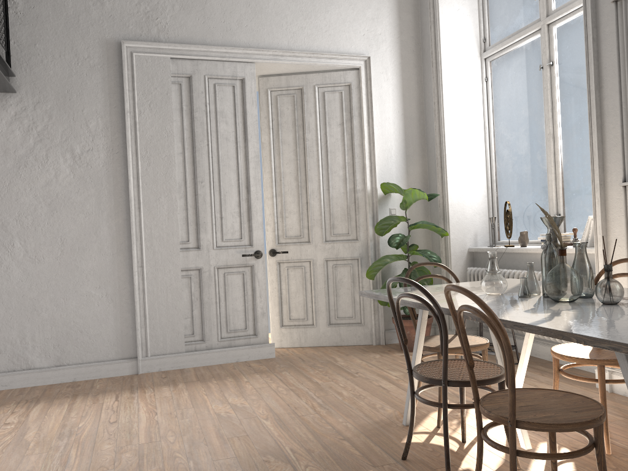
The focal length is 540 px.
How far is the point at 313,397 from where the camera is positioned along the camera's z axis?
12.5ft

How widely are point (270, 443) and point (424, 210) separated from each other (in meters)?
3.38

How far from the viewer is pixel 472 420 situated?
3.19 metres

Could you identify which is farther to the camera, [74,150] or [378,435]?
[74,150]

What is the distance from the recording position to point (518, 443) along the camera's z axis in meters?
2.81

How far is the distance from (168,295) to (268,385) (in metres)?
1.34

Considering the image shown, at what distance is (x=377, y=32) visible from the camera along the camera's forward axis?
557 cm

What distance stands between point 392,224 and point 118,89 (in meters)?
2.81

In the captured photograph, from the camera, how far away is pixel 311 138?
18.3ft

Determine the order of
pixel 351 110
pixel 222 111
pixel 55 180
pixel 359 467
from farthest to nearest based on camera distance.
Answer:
pixel 351 110 > pixel 222 111 > pixel 55 180 > pixel 359 467

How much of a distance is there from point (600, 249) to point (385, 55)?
9.89 ft

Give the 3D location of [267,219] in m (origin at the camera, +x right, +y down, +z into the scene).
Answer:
(-0.48, -0.21, 5.61)

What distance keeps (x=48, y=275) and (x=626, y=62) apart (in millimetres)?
4565

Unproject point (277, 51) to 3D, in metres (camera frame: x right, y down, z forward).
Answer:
(-0.35, -1.80, 5.21)

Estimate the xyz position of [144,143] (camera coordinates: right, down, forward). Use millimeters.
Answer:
(-1512, -859, 4850)

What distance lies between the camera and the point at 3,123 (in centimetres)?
450

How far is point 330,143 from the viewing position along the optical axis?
5569 millimetres

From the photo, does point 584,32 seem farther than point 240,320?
No

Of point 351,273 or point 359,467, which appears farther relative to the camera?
point 351,273

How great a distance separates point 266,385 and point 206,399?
0.50m

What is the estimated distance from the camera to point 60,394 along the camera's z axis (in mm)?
4242

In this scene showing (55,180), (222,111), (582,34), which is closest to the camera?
(582,34)

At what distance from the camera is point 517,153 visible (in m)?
5.15
